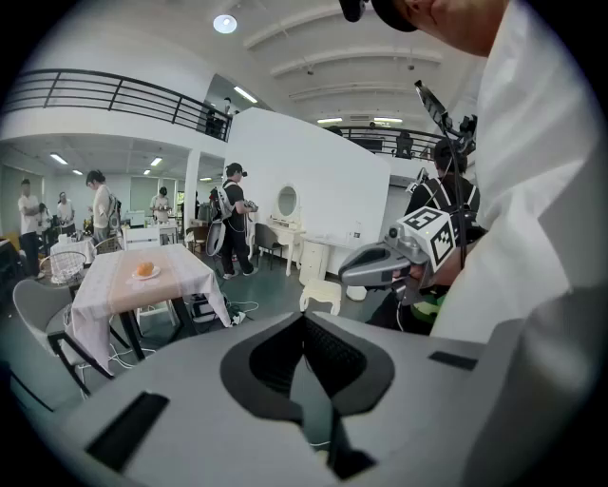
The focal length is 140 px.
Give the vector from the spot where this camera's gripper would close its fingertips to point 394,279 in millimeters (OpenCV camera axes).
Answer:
(125, 0, 74)

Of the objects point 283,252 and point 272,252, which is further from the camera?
point 283,252

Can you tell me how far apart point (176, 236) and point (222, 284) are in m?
2.43

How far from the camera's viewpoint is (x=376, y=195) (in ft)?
6.93

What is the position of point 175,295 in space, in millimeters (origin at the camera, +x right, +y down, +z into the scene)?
(-585, 242, 504)

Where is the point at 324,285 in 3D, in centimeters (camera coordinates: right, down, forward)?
(22.6, 46.1, 147.9)

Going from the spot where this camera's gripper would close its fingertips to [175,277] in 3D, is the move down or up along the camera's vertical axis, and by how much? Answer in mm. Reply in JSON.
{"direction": "down", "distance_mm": 114}

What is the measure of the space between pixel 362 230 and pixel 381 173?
3.265ft

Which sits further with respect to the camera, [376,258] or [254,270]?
[254,270]

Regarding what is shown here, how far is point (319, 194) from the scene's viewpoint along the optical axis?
2478 millimetres

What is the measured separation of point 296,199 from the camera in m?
2.60

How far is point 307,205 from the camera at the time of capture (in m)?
2.60

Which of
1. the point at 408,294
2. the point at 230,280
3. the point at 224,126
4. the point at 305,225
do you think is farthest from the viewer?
the point at 224,126

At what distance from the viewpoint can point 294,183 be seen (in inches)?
104.12

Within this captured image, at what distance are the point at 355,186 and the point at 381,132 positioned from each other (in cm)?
252.9

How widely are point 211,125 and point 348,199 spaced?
4.20 m

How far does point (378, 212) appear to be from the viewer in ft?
7.04

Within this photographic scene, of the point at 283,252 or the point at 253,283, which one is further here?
the point at 283,252

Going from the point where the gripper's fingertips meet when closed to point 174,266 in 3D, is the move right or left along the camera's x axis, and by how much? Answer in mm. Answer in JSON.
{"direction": "left", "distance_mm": 726}

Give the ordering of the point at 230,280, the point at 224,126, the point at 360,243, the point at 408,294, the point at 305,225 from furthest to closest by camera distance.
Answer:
the point at 224,126
the point at 305,225
the point at 360,243
the point at 230,280
the point at 408,294

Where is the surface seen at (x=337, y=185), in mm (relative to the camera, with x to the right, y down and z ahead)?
(594, -992, 2328)

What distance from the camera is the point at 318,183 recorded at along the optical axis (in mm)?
2456

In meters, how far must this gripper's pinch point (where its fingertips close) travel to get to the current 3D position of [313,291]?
1.31

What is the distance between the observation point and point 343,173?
2.25 m

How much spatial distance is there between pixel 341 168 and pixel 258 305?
242.4 centimetres

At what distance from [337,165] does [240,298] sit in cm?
252.6

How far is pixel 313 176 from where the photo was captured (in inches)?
97.28
